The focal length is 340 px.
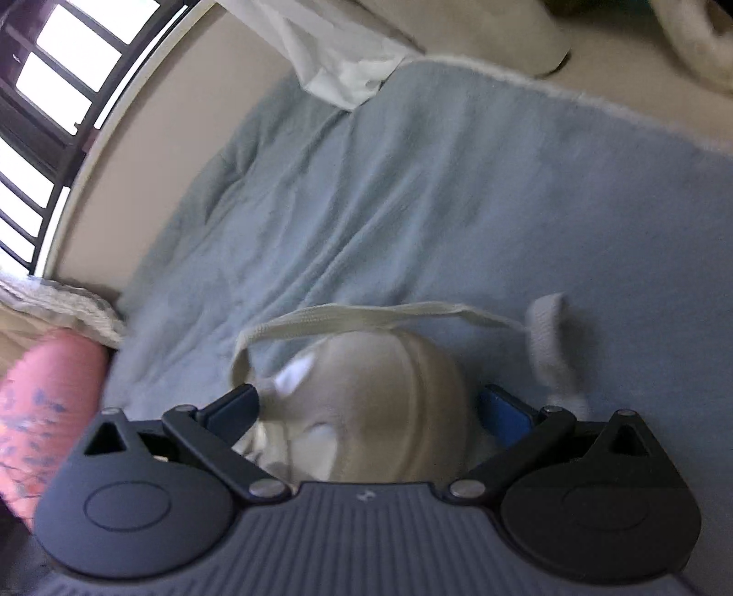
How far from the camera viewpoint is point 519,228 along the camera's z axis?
16.1 centimetres

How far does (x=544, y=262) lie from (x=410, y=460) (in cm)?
10.2

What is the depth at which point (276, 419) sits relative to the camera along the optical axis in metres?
0.133

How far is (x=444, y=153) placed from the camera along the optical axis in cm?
23.0

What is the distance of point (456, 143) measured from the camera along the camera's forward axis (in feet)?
0.744

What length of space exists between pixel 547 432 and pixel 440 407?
56mm

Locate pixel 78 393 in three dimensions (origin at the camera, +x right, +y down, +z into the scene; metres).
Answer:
(-0.689, 0.200, 0.579)

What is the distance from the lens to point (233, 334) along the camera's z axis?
12.44 inches

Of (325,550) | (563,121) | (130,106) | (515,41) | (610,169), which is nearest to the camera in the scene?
(325,550)

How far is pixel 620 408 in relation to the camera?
0.087 m

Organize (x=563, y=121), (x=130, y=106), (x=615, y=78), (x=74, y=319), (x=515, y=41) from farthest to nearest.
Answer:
(x=74, y=319) > (x=130, y=106) > (x=515, y=41) > (x=615, y=78) > (x=563, y=121)

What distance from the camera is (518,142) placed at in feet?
0.603

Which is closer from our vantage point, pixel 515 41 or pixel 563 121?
pixel 563 121

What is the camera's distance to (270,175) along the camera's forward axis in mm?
428

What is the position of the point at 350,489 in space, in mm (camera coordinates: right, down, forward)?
(-3, 34, 58)

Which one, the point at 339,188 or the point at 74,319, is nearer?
the point at 339,188

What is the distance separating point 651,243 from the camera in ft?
0.296

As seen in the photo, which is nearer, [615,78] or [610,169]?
[610,169]

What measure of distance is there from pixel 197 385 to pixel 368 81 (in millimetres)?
416

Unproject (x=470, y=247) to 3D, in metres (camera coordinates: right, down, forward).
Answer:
(0.057, -0.035, 0.183)

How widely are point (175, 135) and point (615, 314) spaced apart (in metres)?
0.715

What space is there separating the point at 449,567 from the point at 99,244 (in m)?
0.926

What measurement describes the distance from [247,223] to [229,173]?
0.249m
